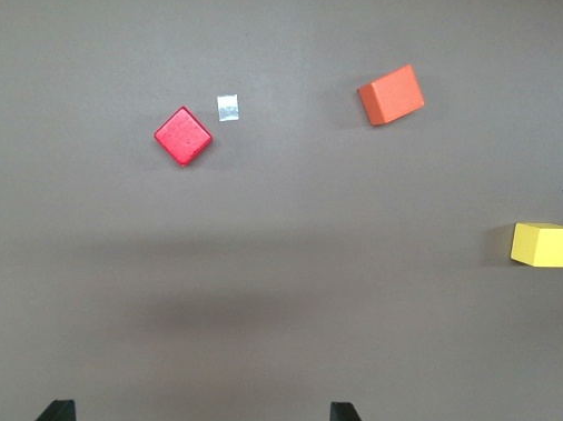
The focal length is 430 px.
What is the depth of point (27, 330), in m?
0.586
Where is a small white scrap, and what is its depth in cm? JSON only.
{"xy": [229, 100], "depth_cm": 52.4}
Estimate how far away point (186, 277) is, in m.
0.575
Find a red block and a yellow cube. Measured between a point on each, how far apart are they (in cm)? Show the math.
Red block: pixel (181, 136), depth ≈ 49.3 cm
Yellow cube: pixel (541, 244), depth ≈ 53.4 cm
Gap across the image ≈ 46.1 cm
Depth gap = 53.4 - 49.3 = 4.1 cm
Distance = √(gap across the image² + depth gap²) = √(46.1² + 4.1²) = 46.3 cm
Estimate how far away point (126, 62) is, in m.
0.510
